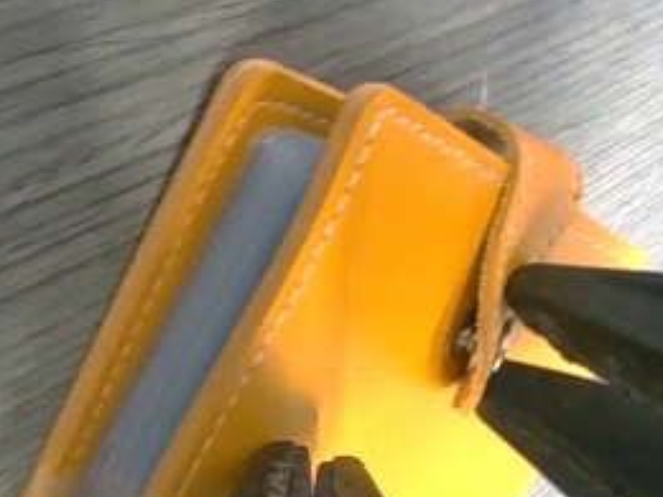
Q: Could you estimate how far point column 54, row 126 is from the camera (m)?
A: 0.116 metres
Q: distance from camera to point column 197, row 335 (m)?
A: 0.135 metres
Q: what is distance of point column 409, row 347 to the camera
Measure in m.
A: 0.154 metres
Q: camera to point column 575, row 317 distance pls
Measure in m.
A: 0.153 metres
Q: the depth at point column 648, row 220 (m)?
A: 0.254 metres
